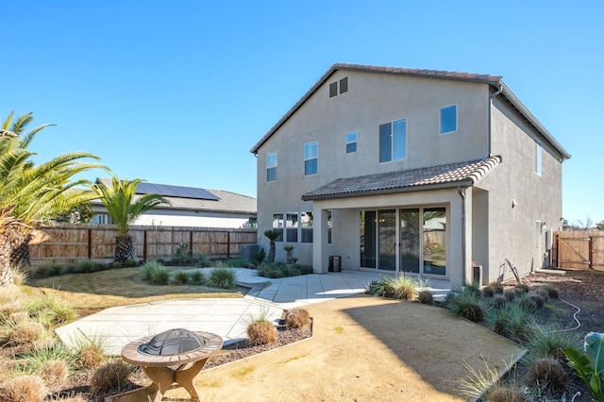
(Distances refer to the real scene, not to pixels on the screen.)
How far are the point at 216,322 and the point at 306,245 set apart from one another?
32.6 feet

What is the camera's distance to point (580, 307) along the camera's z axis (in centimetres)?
862

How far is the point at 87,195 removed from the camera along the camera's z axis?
14.4 meters

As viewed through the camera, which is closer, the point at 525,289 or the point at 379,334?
the point at 379,334

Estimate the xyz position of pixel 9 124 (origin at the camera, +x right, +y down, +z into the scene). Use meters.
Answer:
(-9.01, -2.37, 10.50)

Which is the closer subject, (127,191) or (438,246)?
(438,246)

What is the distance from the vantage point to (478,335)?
6285mm

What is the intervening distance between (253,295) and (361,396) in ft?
20.7

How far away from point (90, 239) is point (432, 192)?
51.9 ft

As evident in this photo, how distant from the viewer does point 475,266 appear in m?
10.5

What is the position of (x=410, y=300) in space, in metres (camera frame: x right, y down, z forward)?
(2.91, 2.68, 9.18)

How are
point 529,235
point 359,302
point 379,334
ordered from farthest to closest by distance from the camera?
point 529,235 > point 359,302 > point 379,334

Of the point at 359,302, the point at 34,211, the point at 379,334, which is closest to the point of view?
the point at 379,334

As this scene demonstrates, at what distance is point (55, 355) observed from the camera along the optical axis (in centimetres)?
481

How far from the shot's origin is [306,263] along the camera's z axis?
55.1ft

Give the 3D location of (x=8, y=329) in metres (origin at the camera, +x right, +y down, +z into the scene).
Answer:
(-4.93, 2.17, 5.73)

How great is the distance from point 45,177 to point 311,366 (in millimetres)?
10384

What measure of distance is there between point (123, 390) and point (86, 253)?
1510cm

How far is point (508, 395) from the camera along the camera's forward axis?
3.56 m

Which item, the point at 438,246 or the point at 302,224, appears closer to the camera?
the point at 438,246

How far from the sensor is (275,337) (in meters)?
5.95

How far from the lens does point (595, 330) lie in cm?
658

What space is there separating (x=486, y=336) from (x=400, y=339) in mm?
1597
